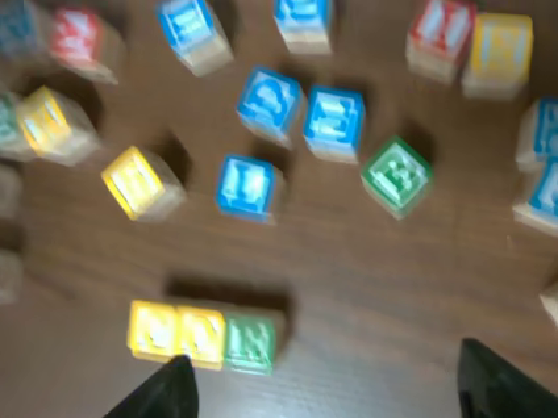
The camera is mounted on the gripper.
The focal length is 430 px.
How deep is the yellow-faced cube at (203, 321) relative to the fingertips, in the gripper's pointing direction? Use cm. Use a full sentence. The along-axis distance from the fingertips to the yellow-faced cube at (203, 321) works out to 13.6 centimeters.
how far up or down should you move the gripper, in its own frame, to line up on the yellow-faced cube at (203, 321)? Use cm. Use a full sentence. The TCP, moving up or down in the end effector's frame to center on the yellow-faced cube at (203, 321), needs to go 8.5 centimeters down.
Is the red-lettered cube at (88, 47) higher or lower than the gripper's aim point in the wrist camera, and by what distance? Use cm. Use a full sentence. According to the wrist camera, the red-lettered cube at (88, 47) sits relative to the claw's center line at 6.3 centimeters up.
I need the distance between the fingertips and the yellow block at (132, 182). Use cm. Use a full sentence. The yellow block at (132, 182) sits 21.3 centimeters from the gripper's fingertips.
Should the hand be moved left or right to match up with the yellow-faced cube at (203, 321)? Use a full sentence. In this image, the yellow-faced cube at (203, 321) sits on the gripper's left.
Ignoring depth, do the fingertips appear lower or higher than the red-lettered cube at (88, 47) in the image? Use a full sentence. The fingertips are lower in the image.
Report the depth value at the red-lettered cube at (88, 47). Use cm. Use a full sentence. Relative to the camera, the red-lettered cube at (88, 47) sits at a depth of 27.3 centimeters.
